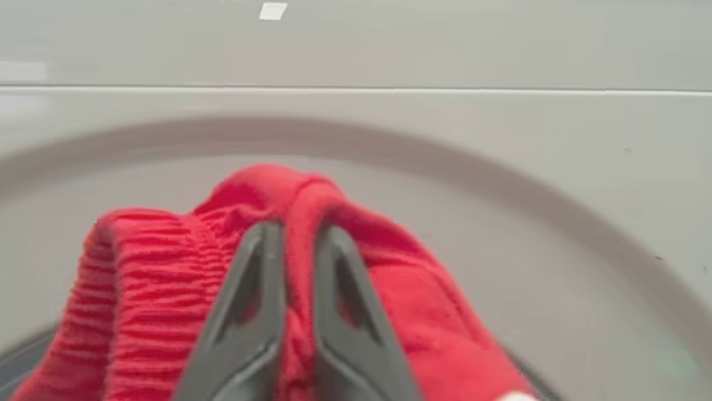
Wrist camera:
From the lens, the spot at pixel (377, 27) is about 8.2 inches away.
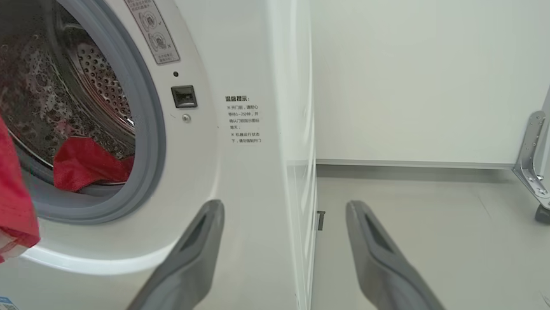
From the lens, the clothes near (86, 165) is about 17.9 inches away.
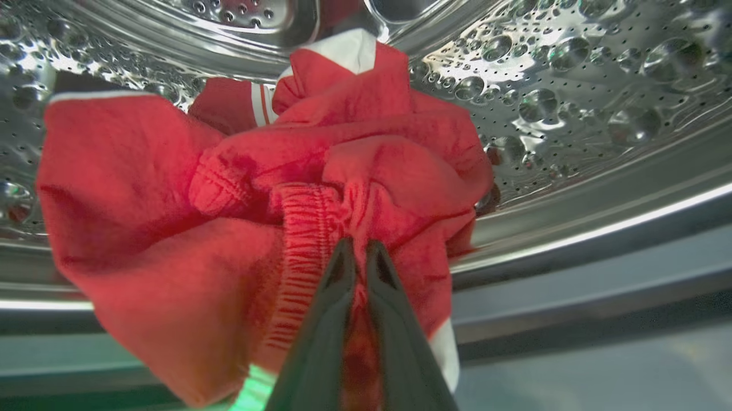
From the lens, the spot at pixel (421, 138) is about 5.0 inches away.
